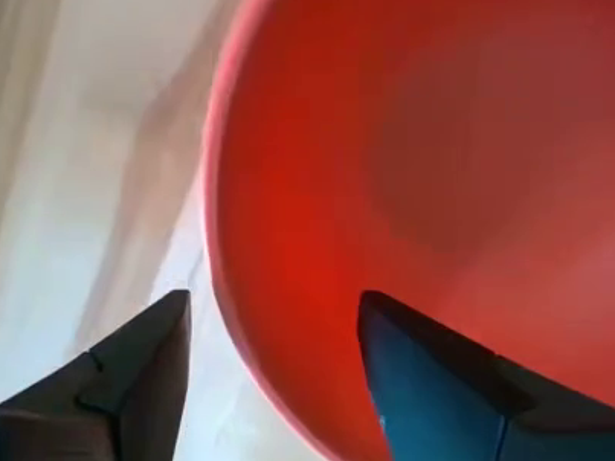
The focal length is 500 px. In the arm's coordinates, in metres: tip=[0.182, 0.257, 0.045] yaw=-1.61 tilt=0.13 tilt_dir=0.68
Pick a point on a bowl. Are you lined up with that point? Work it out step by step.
Bowl: pixel (481, 180)
Where the gripper would land: (286, 305)
Error right in the image ~ 0.058 m
Error up in the image ~ 0.022 m
Image right, in the arm's axes = (cos(yaw), sin(yaw)) = (cos(-1.61), sin(-1.61)) = (-0.039, -0.999)
Image up, in the arm's axes = (-sin(yaw), cos(yaw)) = (0.999, -0.039)
Move = error right * image right + error up * image up = 0.058 * (-0.039, -0.999) + 0.022 * (0.999, -0.039) = (0.020, -0.059) m
Target = tip + move = (0.182, 0.257) + (0.020, -0.059) = (0.202, 0.198) m
Length of the move = sqrt(0.020**2 + (-0.059)**2) = 0.062 m
Lined up (within 0.02 m)? 0.062 >= 0.02, so no
